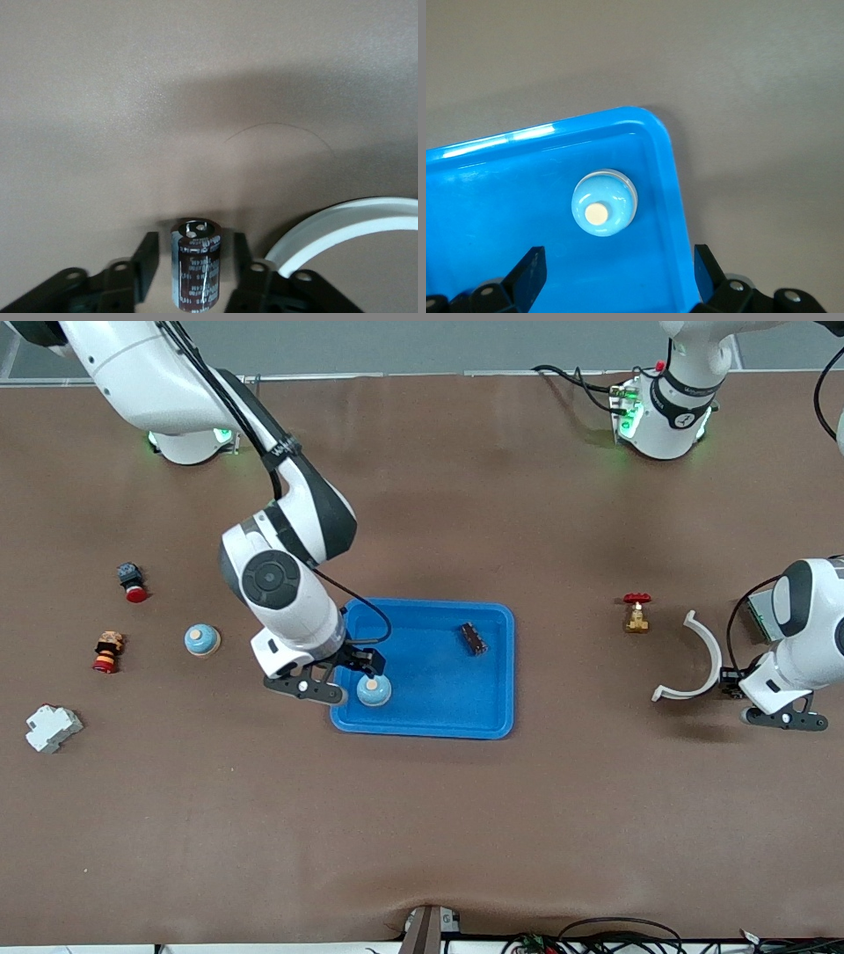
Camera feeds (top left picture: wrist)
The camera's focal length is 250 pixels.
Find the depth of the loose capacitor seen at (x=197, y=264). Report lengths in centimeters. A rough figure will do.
about 14 centimeters

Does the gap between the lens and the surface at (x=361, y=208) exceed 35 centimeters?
nope

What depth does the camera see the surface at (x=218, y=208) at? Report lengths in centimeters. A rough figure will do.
about 16 centimeters

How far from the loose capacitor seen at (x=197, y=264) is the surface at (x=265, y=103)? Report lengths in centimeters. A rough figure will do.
about 10 centimeters

